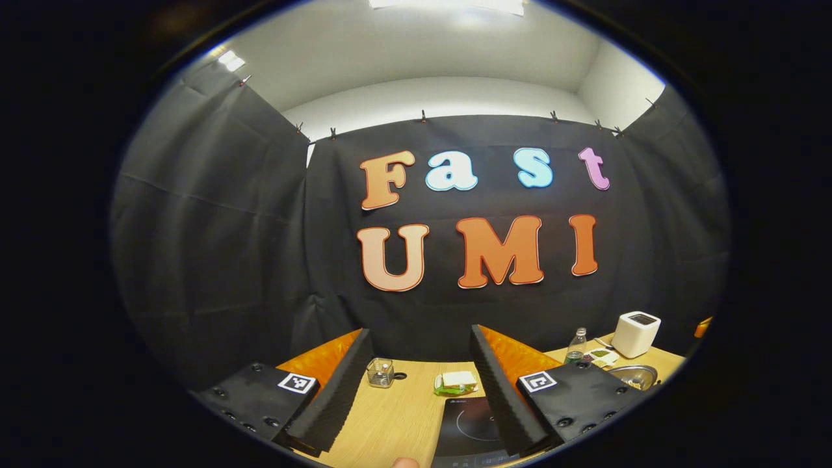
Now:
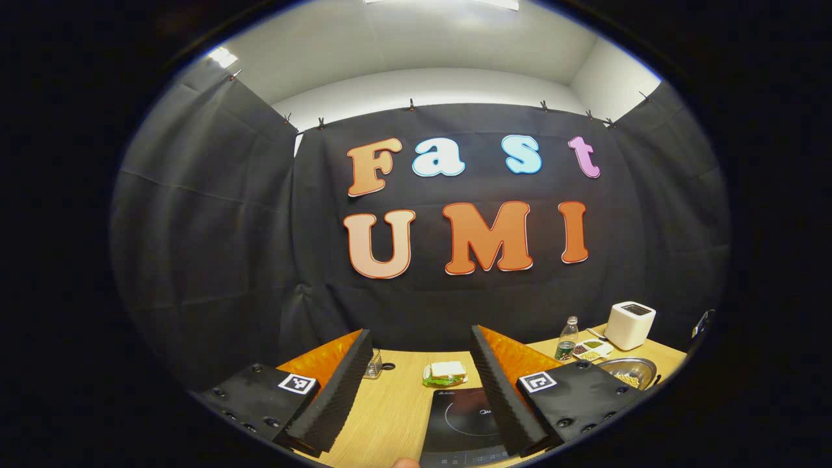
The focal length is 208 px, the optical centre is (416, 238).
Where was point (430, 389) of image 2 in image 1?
[442, 397]
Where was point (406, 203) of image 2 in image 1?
[419, 217]
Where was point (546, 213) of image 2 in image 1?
[557, 227]
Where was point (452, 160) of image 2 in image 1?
[465, 174]
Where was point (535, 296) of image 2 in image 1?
[545, 308]
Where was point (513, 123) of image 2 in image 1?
[525, 135]
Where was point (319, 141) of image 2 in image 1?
[331, 152]
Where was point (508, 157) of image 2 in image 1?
[520, 171]
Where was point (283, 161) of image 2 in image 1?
[296, 172]
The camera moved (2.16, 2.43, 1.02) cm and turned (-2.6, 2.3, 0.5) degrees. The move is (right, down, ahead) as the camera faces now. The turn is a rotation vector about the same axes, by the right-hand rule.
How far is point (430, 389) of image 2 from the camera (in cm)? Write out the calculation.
In image 1: (442, 397)
Lens distortion: too large to triangulate
Depth by eye ≈ 45.3 cm
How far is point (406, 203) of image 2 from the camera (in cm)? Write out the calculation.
In image 1: (419, 217)
Lens distortion: small
Corrected for the turn = (419, 217) rotated by (2.6, -2.3, -0.5) degrees = (410, 207)
Shift in x = 410 - 406 = 4 px, too small to triangulate
Depth by eye ≈ 82.9 cm
